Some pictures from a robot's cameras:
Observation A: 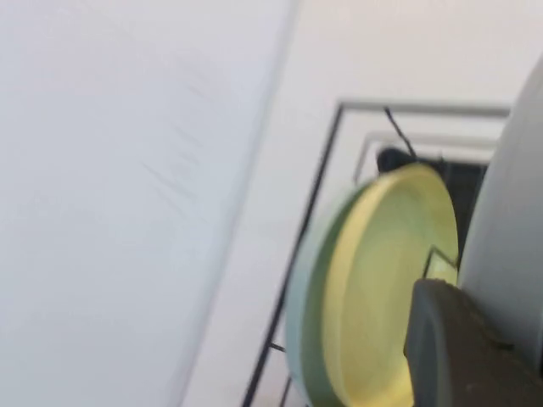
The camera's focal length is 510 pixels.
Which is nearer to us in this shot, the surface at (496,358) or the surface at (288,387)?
The surface at (496,358).
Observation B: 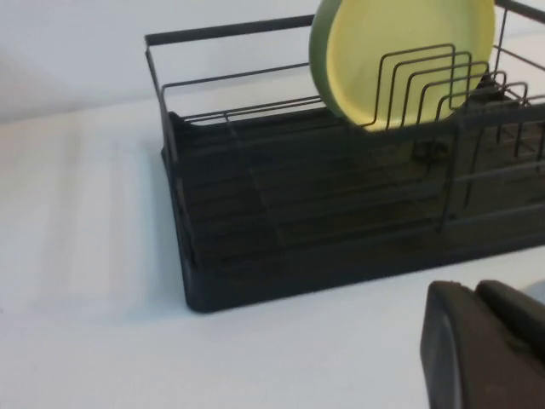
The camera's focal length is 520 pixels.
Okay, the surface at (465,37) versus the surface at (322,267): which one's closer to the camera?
The surface at (322,267).
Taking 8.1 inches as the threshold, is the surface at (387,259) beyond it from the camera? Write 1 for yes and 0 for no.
1
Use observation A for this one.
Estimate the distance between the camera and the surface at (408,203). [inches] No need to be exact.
16 inches.
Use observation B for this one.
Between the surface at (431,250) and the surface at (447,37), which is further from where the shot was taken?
The surface at (447,37).
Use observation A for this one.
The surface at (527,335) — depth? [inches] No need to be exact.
4 inches.
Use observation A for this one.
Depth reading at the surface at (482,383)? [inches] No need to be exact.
3 inches.
